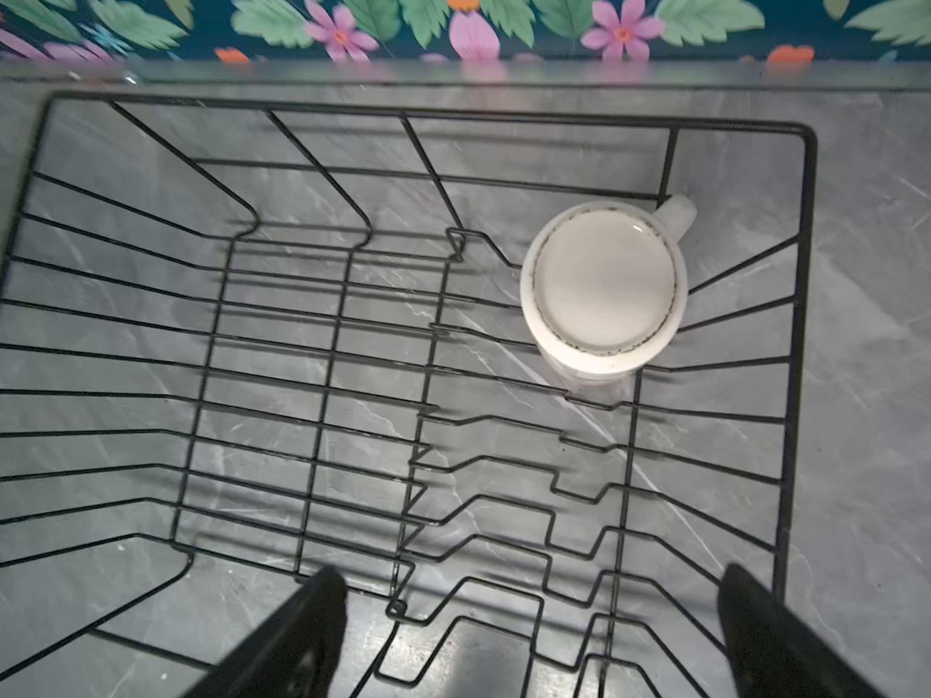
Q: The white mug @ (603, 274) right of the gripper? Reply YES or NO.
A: YES.
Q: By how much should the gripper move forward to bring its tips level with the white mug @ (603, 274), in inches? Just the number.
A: 5.1
